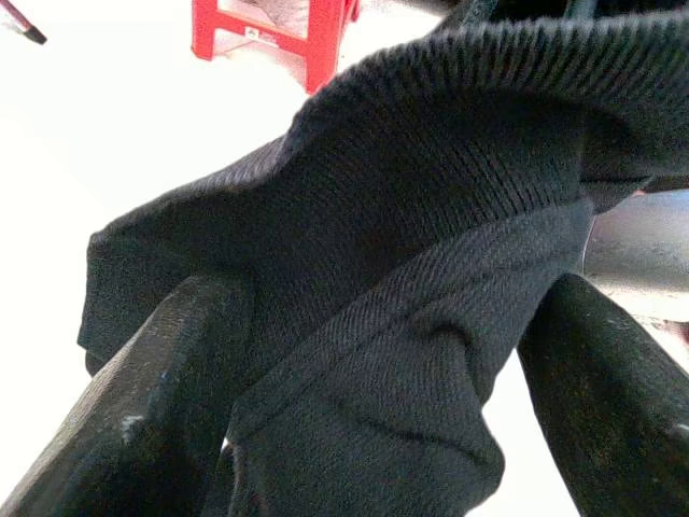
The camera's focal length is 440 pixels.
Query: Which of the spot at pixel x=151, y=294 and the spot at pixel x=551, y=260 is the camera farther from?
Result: the spot at pixel x=151, y=294
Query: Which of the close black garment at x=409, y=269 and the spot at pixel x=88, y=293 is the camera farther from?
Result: the spot at pixel x=88, y=293
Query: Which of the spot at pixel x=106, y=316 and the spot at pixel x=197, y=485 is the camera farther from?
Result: the spot at pixel x=106, y=316
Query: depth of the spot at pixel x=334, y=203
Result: 3.0 in
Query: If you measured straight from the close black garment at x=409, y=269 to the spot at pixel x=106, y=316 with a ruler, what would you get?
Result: 3.1 in
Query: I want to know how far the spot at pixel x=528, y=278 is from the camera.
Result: 2.6 in
